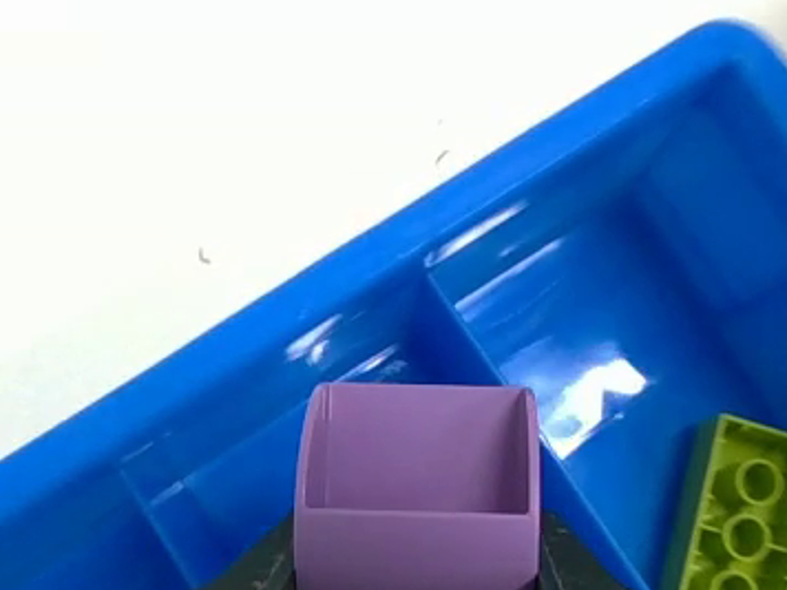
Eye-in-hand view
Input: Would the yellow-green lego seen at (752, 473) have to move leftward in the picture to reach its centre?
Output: yes
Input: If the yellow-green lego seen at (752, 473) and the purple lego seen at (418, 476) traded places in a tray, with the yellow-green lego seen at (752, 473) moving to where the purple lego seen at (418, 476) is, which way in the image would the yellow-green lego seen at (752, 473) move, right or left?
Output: left
